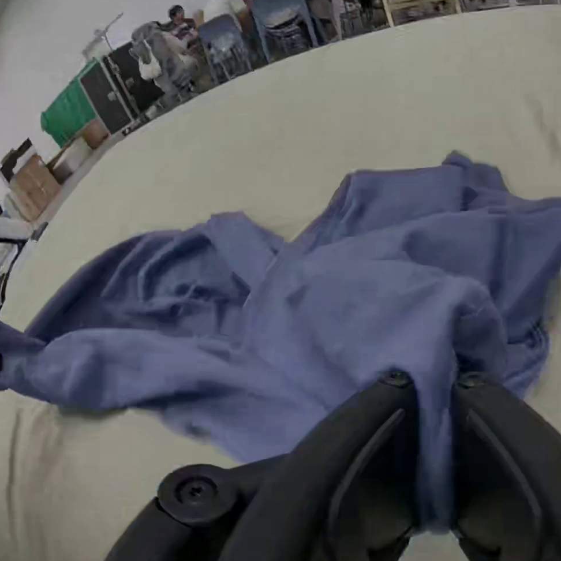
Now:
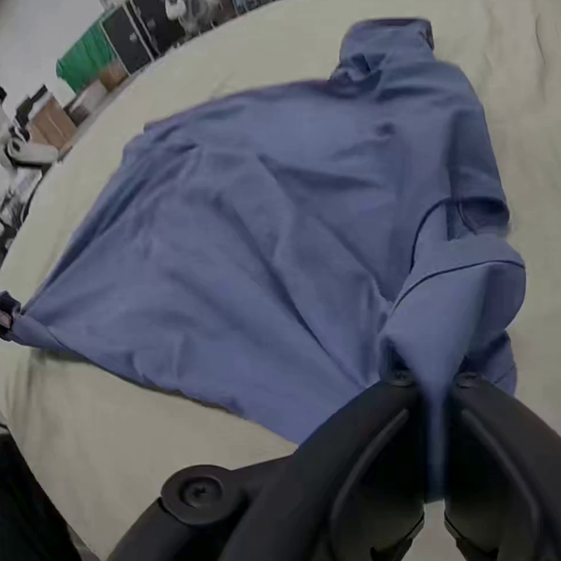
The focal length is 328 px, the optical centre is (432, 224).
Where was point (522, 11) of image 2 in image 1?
out of view
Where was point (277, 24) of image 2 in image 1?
[228, 127]
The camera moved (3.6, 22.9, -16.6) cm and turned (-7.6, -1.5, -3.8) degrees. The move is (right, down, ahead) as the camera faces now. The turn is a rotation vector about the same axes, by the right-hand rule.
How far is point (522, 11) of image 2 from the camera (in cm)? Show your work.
Match in image 1: out of view, so can't triangulate
Depth by eye ≈ 42.9 cm
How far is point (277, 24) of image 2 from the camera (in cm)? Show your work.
Match in image 1: (228, 127)
Lens distortion: too large to triangulate
Depth by eye ≈ 67.6 cm
